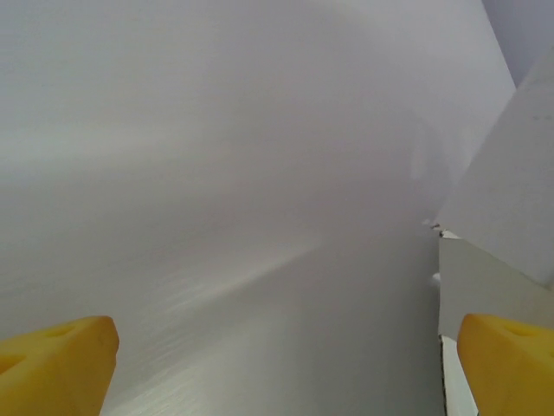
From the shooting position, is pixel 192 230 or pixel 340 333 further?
pixel 340 333

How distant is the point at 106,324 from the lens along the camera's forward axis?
9.0 centimetres

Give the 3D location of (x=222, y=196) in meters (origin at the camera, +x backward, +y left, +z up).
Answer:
(-0.161, 0.024, 0.006)

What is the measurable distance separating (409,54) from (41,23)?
0.31 m

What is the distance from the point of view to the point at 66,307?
11.3cm

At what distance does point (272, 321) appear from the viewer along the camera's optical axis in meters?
0.16

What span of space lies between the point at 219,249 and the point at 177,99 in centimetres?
7.3

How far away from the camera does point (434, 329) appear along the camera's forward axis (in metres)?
0.24

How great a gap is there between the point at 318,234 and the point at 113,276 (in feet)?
0.36

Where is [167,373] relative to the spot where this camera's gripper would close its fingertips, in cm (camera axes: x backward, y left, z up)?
(-3.3, 4.2, -2.7)

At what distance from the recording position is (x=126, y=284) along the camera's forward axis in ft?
0.41

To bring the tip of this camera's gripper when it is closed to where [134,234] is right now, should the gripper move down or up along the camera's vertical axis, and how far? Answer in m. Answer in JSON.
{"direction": "up", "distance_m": 0.024}

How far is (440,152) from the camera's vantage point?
32.0cm

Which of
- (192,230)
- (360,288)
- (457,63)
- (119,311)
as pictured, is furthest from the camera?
(457,63)

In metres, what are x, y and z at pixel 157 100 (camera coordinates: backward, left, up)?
(-0.154, 0.053, 0.049)

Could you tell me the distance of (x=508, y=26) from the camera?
602mm

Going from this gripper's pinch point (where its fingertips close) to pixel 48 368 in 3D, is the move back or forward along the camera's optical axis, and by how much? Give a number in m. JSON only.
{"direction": "back", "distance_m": 0.024}

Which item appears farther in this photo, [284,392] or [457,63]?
[457,63]

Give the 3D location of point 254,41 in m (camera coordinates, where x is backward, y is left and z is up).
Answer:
(-0.202, 0.012, 0.100)

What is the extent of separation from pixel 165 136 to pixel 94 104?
30 millimetres

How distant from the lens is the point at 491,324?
81 mm

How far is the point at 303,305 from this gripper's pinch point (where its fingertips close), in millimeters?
83

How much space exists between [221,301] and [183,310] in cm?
1.7

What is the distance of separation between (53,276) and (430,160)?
0.29 meters

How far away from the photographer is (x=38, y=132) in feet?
0.40

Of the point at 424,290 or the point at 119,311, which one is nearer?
the point at 119,311

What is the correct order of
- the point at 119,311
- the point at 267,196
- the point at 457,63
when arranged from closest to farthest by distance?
1. the point at 119,311
2. the point at 267,196
3. the point at 457,63
